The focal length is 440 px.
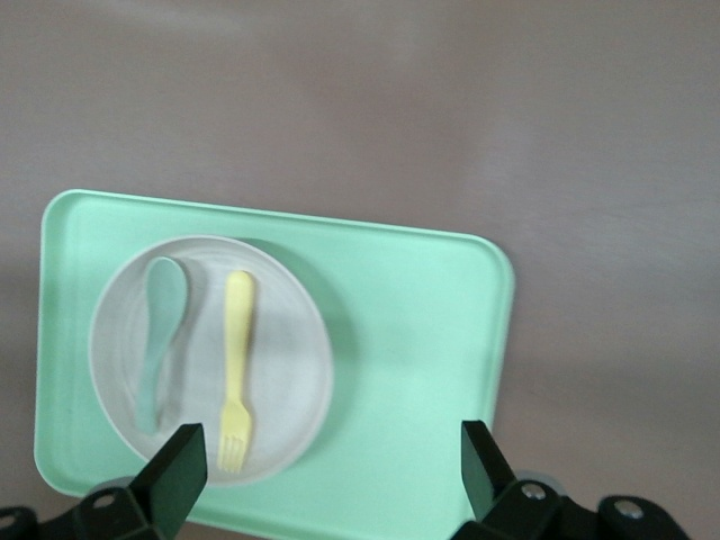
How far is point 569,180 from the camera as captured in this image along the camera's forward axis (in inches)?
12.25

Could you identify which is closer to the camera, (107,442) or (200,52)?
(200,52)

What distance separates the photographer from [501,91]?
0.31 metres

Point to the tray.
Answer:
(426, 338)

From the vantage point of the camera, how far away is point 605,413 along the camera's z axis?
0.32 m

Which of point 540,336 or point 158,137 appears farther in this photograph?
point 158,137

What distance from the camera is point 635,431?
0.32 m

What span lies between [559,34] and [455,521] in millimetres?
372

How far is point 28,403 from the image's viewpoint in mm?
389

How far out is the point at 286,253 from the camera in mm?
343

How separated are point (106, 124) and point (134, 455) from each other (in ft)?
0.93

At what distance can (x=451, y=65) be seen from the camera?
1.035ft

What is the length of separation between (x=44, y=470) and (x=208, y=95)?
1.176 ft

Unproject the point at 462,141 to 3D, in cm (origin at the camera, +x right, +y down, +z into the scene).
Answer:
(7.3, -9.6, 31.9)

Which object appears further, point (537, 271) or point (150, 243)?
point (150, 243)

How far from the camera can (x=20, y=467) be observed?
0.40 metres

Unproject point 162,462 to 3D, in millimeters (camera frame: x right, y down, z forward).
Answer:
(-57, 54, 123)

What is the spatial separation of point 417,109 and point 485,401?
0.737 ft
